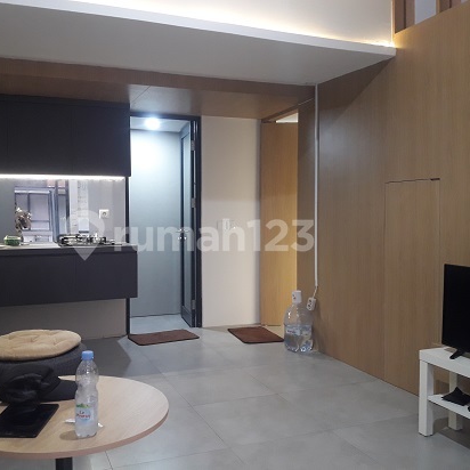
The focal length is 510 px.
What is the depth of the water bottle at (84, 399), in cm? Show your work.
Edges: (86, 350), (86, 437)
Real size ≈ 23.7 cm
Size in the image = 437 - 350 = 87 px
Distance = focal length · real size / size in the image = 510 · 23.7 / 87 = 138.9 cm
